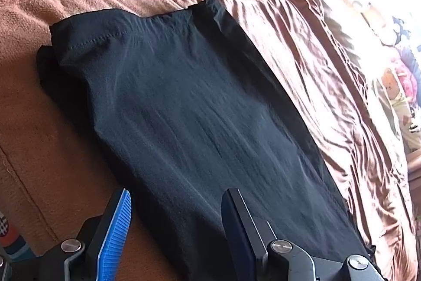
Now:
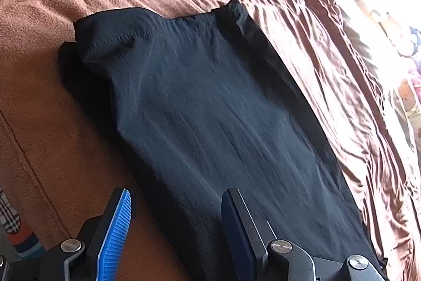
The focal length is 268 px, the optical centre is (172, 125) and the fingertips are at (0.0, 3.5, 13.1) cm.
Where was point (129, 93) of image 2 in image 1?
[106, 93]
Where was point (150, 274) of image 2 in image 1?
[134, 269]
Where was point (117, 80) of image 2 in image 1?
[92, 81]
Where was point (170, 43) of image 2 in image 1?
[146, 41]
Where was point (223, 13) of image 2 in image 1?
[200, 9]
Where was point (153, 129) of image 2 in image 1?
[131, 127]
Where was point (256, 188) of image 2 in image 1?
[236, 181]
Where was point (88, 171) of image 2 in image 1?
[69, 172]
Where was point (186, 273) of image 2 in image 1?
[170, 267]
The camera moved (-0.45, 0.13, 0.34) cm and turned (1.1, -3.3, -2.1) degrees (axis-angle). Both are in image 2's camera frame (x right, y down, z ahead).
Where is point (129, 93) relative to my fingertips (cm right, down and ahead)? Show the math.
Match in image 1: (106, 93)
Lens distortion: small
Without the rotation = (106, 93) rotated by (-1.1, 3.3, 2.1) degrees = (123, 96)
Parallax in x = 123 - 129 = -6 px, too small to triangulate
Depth ≈ 14.7 cm
Right of the camera = (x - centre x) * depth / focal length = (129 - 172) * 14.7 / 268 = -2.4 cm
Down from the camera = (y - centre y) * depth / focal length = (93 - 125) * 14.7 / 268 = -1.8 cm
Offset = (right, down, depth) - fingertips = (-2.4, -1.8, 14.7) - (0.0, 3.5, 13.1) = (-2.4, -5.3, 1.6) cm
Is that point where the fingertips would close? no
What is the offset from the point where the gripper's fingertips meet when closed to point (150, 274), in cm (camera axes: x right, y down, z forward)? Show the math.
Match in image 1: (134, 269)
Lens distortion: too large to triangulate
Depth ≈ 12.5 cm
Right of the camera ≈ -1.2 cm
Down from the camera ≈ 7.9 cm
Offset = (right, down, depth) - fingertips = (-1.2, 7.9, 12.5) - (0.0, 3.5, 13.1) = (-1.2, 4.4, -0.6) cm
Is that point where the fingertips would close? no
